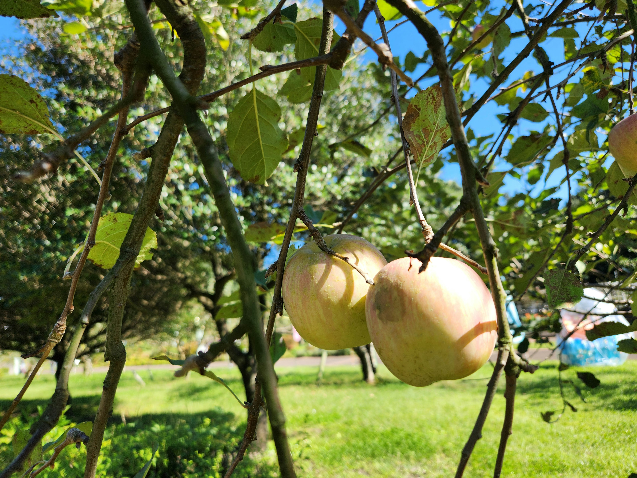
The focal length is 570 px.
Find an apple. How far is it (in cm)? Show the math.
Pixel: (430, 320)
Edges: (369, 286), (489, 355)
Span in the image = sqrt((489 - 369)^2 + (355 - 286)^2) = 138 px
Actual span: about 8.5 cm
Depth = focal length * actual span / span in the image = 570 * 8.5 / 138 = 35.1 cm
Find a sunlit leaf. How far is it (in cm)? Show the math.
Pixel: (256, 137)
Edges: (255, 87), (257, 183)
Span in the image = sqrt((257 - 255)^2 + (183 - 87)^2) = 96 px
Actual span: about 8.0 cm
Depth = focal length * actual span / span in the image = 570 * 8.0 / 96 = 47.5 cm
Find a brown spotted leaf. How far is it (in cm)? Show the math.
Pixel: (426, 125)
Edges: (419, 169), (430, 86)
Span in the image = sqrt((430 - 419)^2 + (169 - 86)^2) = 84 px
Actual span: about 5.5 cm
Depth = focal length * actual span / span in the image = 570 * 5.5 / 84 = 37.3 cm
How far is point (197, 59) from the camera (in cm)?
34.8
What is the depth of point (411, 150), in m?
0.379
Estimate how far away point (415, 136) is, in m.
0.373
